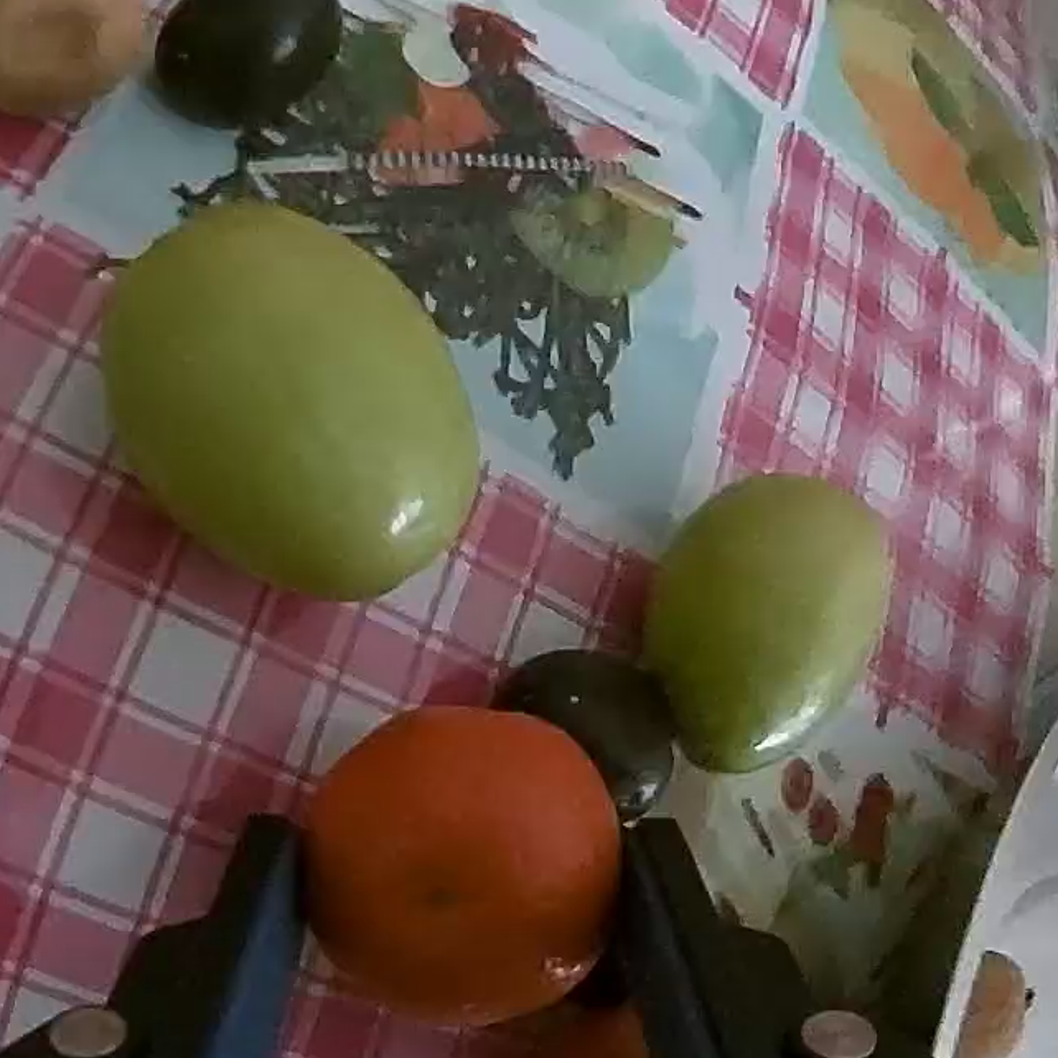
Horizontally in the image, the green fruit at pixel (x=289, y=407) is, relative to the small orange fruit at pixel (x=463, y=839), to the left.
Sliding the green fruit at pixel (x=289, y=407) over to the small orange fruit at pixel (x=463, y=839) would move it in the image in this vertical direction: down.
